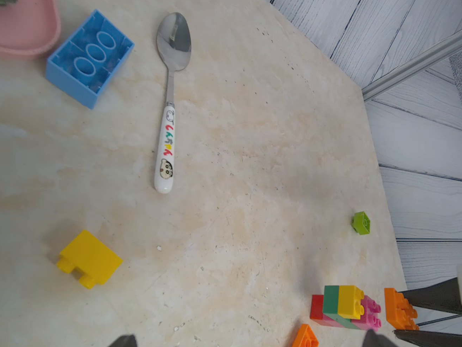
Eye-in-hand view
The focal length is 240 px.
Q1. Were the pink tray at column 16, row 30 exchanged with an item placed at the very middle of the picture, in which direction, left or right, would the item be carried?
A1. left

Q2. If the orange oblong brick at column 400, row 312 were knocked straight sideways toward the closer of the photo's left and right edges, which edge would it head for, left or right?
A2. right

Q3. With sorted(objs, key=lambda o: o.x), would the orange oblong brick at column 400, row 312 appear before or after a detection at the image's centre column?
A3. after

